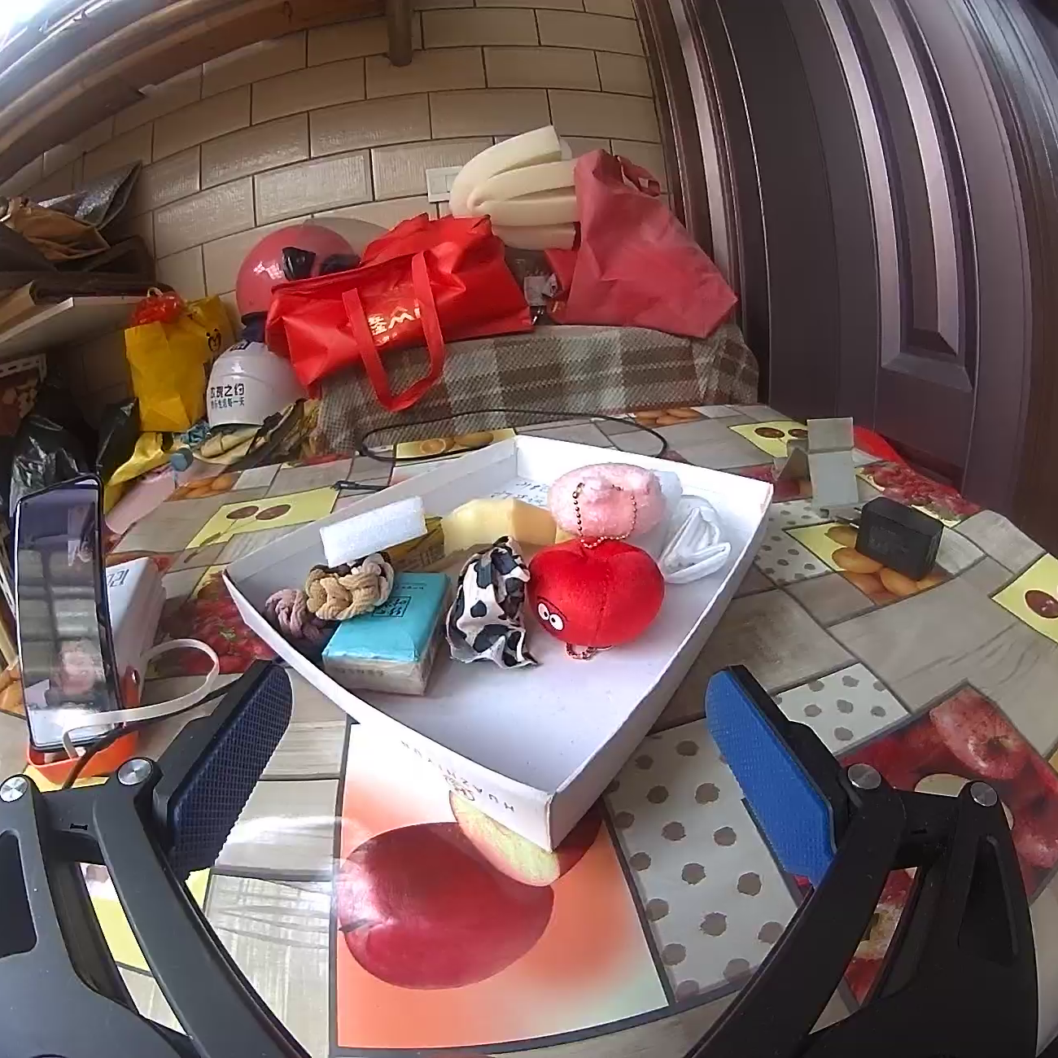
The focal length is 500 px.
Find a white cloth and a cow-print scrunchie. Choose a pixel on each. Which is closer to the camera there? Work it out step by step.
White cloth: pixel (696, 536), depth ~ 28.4 cm
Cow-print scrunchie: pixel (489, 611), depth ~ 23.3 cm
Depths: 23.3 < 28.4
Answer: cow-print scrunchie
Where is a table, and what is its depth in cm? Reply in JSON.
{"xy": [911, 651], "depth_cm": 20.9}
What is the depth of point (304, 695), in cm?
24.1
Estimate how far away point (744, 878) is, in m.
0.13
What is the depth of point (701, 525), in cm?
28.5
